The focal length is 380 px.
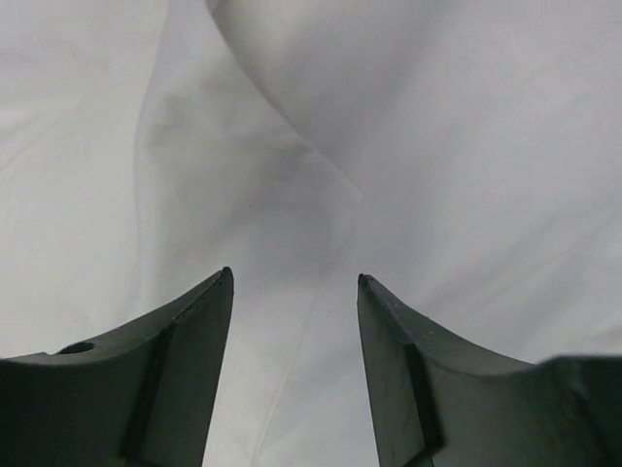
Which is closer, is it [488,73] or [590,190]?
[488,73]

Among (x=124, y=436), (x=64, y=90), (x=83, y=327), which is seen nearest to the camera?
(x=124, y=436)

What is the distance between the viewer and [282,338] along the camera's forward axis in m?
0.209

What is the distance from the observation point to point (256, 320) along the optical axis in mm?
205

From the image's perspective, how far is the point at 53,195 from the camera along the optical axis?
0.589 ft

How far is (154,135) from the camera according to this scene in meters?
0.178

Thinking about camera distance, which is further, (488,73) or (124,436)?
(488,73)

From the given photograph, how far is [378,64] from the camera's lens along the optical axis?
0.596 ft

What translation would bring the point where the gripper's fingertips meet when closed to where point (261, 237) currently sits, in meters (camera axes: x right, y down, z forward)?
(-0.018, -0.017, 0.046)

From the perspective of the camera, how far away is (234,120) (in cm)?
18.0

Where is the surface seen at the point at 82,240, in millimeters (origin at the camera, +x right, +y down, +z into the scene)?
(-112, 2, 186)

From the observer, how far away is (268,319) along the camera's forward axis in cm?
20.6

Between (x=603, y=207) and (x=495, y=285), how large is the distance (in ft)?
0.242

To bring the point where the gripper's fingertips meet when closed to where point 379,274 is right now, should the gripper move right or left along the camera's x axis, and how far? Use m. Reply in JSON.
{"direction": "right", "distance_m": 0.044}

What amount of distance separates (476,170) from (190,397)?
0.567 ft

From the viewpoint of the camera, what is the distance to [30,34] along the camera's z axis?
163mm

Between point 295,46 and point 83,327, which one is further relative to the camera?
point 83,327

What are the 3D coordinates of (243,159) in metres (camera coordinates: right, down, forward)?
(-0.032, -0.037, 0.185)

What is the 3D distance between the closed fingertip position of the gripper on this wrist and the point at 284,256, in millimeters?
50

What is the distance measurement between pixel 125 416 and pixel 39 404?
0.019 meters

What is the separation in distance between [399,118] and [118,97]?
0.437 feet

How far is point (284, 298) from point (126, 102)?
0.399 ft

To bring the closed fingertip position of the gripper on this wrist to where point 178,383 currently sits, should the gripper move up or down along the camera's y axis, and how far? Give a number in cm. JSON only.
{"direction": "down", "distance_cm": 1.7}

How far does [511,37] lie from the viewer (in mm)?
185

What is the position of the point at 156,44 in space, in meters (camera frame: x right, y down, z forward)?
(-0.068, -0.086, 0.168)

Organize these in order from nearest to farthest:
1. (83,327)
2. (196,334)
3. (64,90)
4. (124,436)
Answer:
(124,436)
(196,334)
(64,90)
(83,327)

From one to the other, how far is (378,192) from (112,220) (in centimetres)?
13.4
